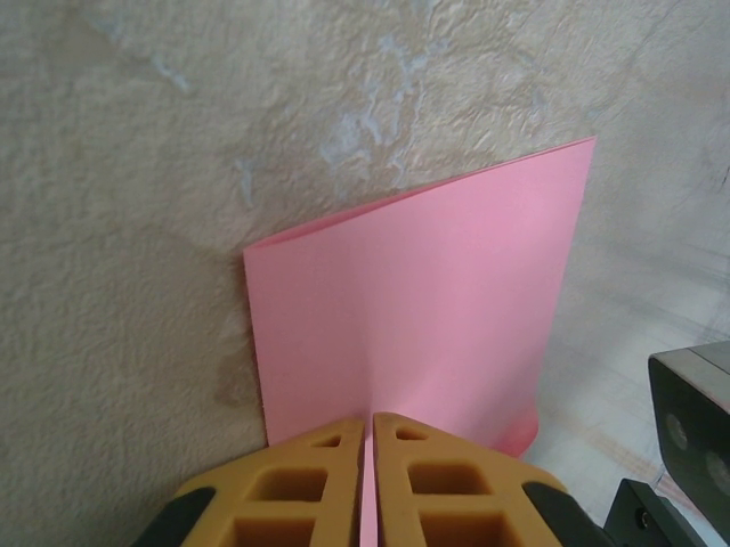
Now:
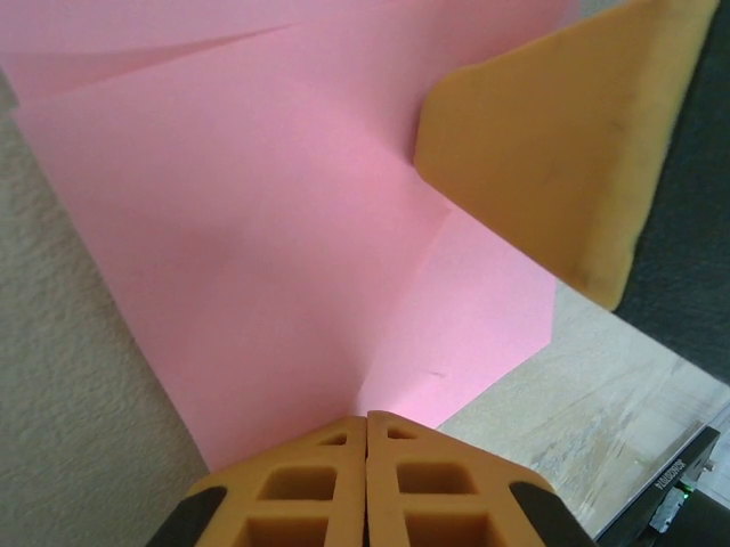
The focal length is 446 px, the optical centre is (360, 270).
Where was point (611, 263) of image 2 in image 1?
out of view
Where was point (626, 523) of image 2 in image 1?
out of view
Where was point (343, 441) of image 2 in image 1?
on the gripper
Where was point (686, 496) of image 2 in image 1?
out of view
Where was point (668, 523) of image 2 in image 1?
out of view
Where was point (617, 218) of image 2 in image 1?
out of view
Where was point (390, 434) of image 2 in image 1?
on the gripper
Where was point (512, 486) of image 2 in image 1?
on the gripper
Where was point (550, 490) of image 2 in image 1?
on the gripper
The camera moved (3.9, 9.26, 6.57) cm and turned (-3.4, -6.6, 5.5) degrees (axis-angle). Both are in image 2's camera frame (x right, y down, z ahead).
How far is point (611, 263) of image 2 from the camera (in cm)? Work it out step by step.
Same point in image 1: out of view, so can't triangulate
Depth by eye: about 5.0 cm
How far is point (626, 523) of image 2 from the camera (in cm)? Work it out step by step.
Same point in image 1: out of view, so can't triangulate
Depth by eye: about 31.1 cm
